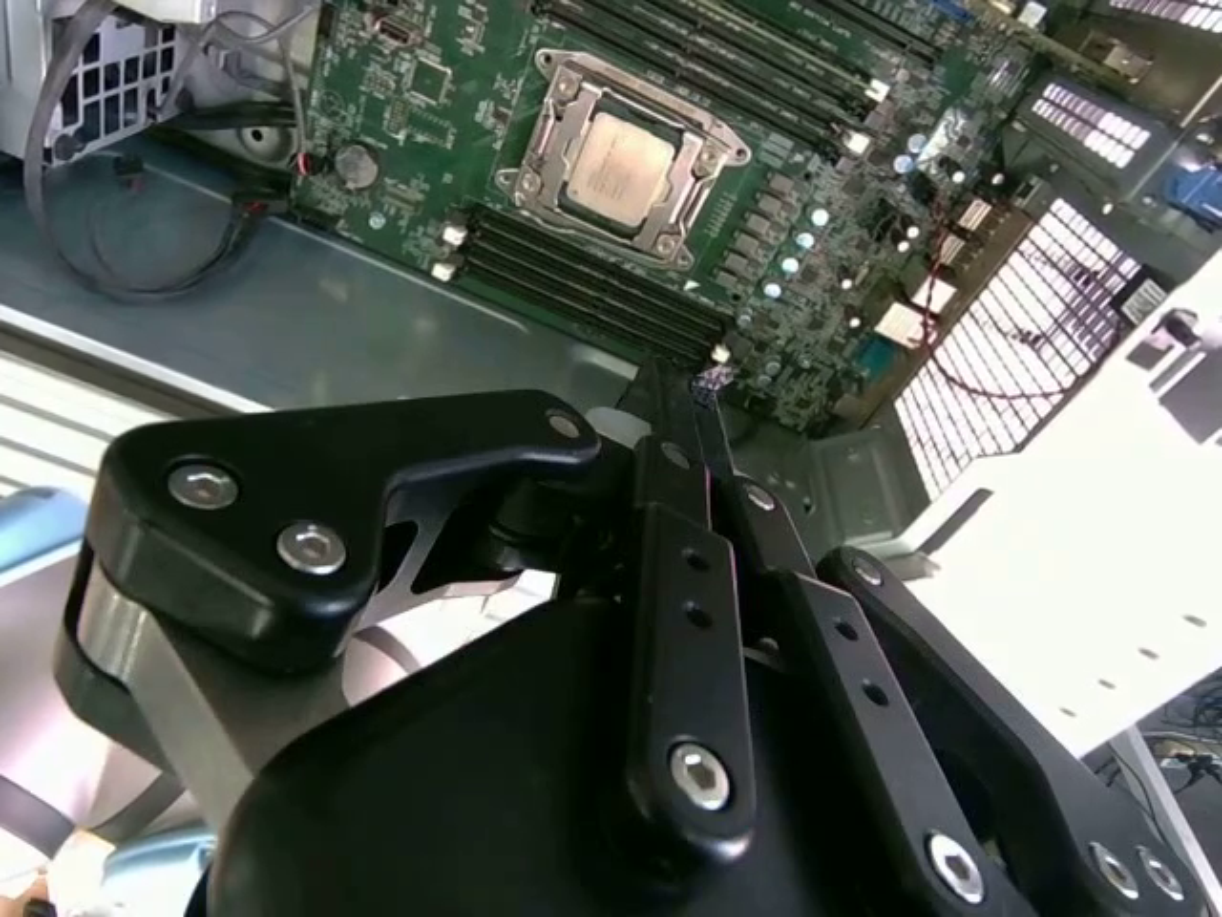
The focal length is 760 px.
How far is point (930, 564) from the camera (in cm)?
29.1
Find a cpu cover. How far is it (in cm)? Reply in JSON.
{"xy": [556, 119], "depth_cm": 33.5}
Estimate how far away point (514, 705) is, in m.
0.072
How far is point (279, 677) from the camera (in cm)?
7.1
